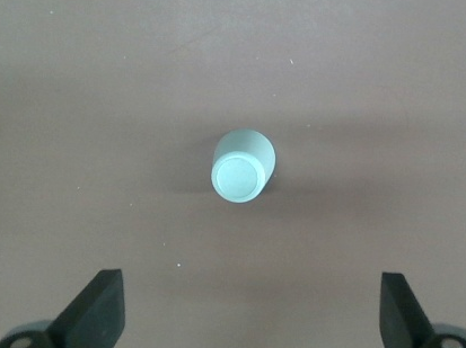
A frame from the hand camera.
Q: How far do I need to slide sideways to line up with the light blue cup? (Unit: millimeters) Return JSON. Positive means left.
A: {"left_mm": 30}
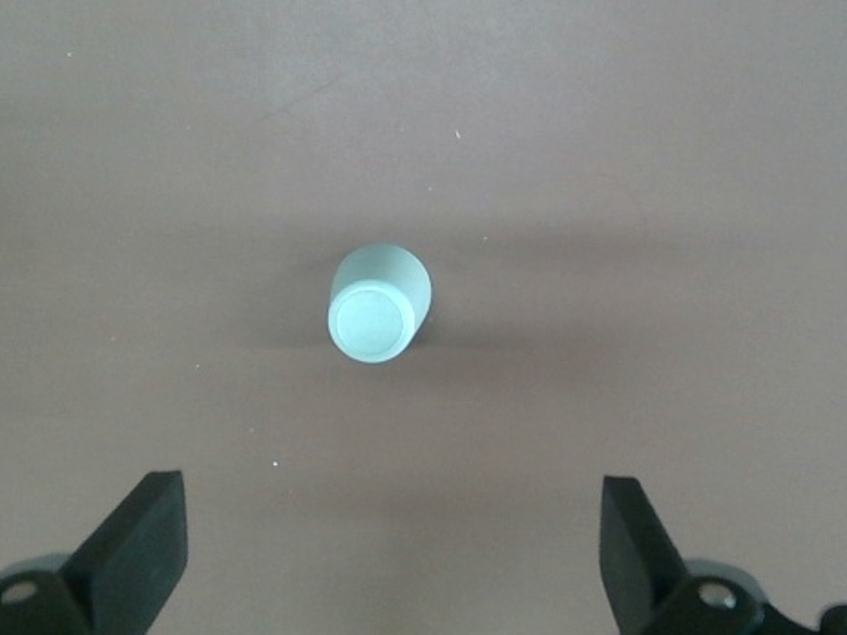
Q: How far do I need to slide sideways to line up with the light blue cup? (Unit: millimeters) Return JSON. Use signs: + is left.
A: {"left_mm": 30}
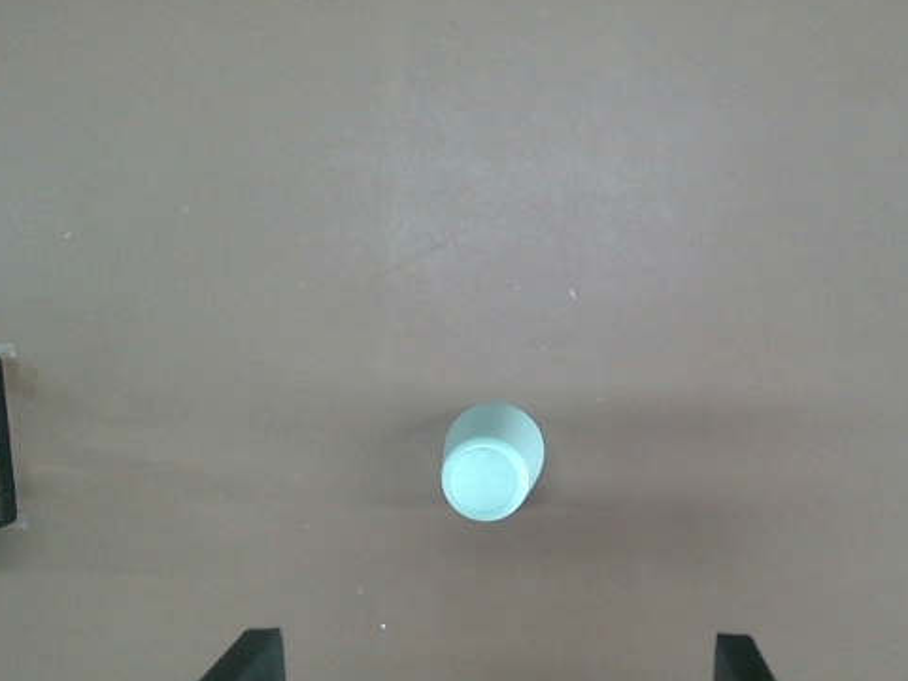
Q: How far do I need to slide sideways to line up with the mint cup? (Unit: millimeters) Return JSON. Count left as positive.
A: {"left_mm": 25}
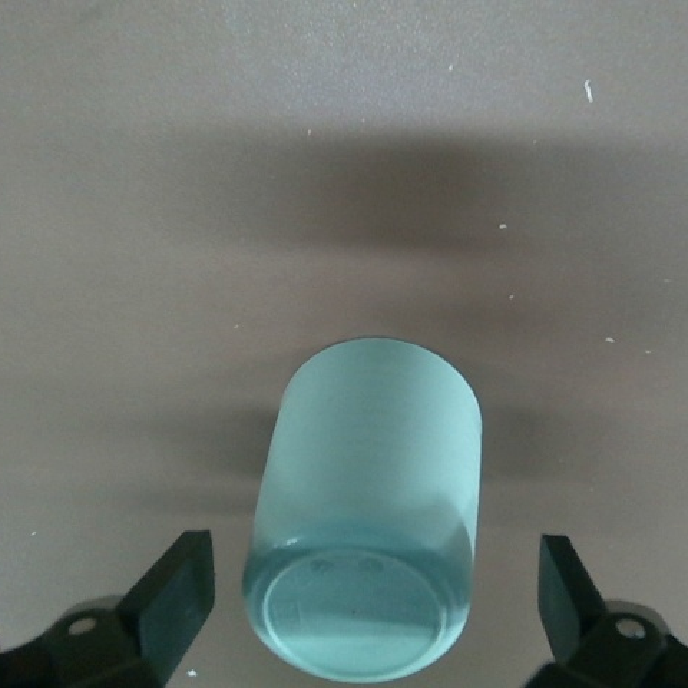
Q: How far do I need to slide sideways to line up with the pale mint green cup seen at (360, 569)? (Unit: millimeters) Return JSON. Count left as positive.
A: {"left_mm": 3}
